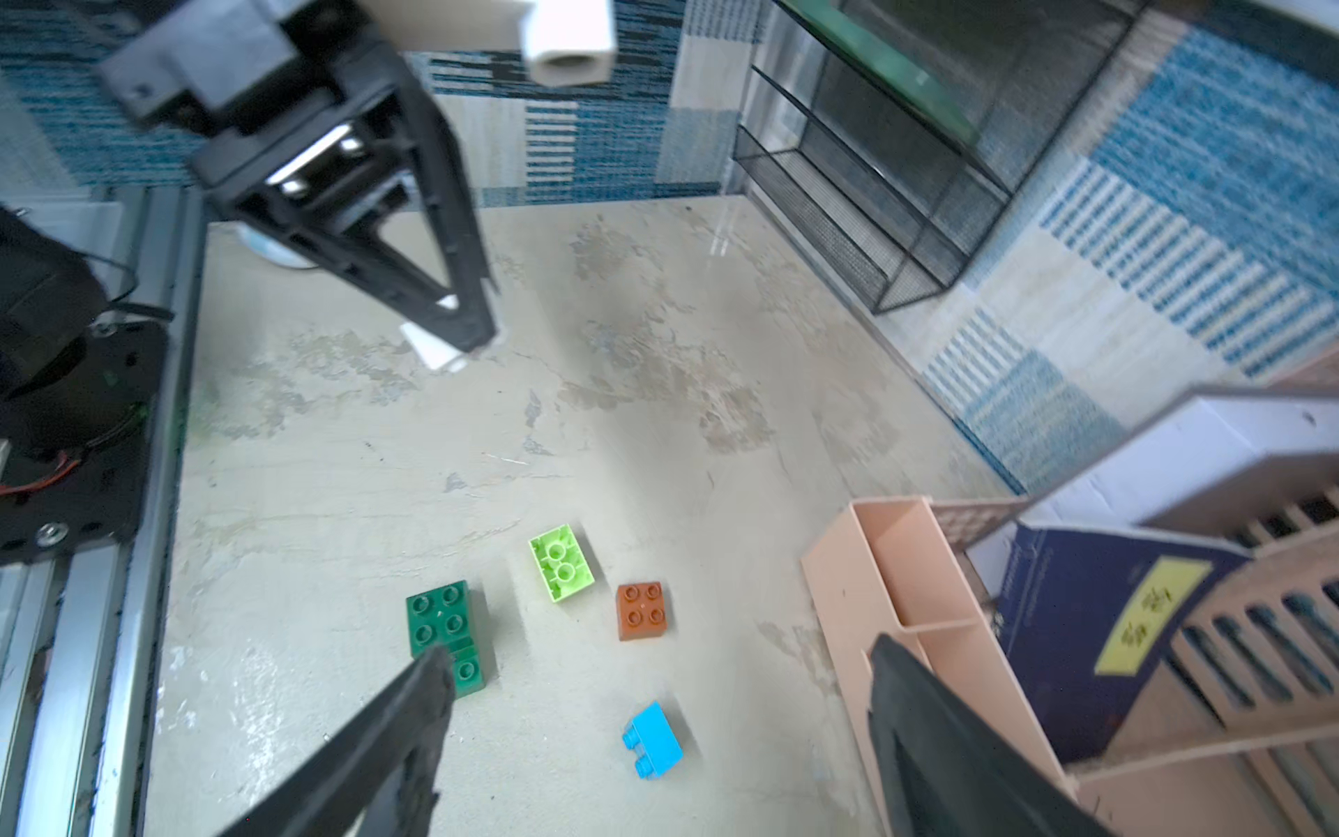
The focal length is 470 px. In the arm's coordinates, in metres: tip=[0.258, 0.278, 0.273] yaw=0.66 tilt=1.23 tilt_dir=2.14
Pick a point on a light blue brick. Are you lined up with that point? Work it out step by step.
Light blue brick: at (653, 741)
Going straight down, the gripper lands at: (558, 813)
Gap right in the image ≈ 0.048 m
Gap up in the image ≈ 0.030 m
Image right, in the arm's axes = (cos(yaw), sin(yaw)) = (cos(0.66), sin(0.66)) = (0.790, 0.613)
Image up, in the arm's axes = (-sin(yaw), cos(yaw)) = (-0.613, 0.790)
Move = gap right × image right + gap up × image up = 0.048 × (0.790, 0.613) + 0.030 × (-0.613, 0.790) = (0.020, 0.053) m
Target = tip + move = (0.258, 0.278) + (0.020, 0.053) = (0.278, 0.331) m
Length of the move = √(0.020² + 0.053²) = 0.057 m
Lined up (within 0.02 m)? 0.057 ≥ 0.02, so no
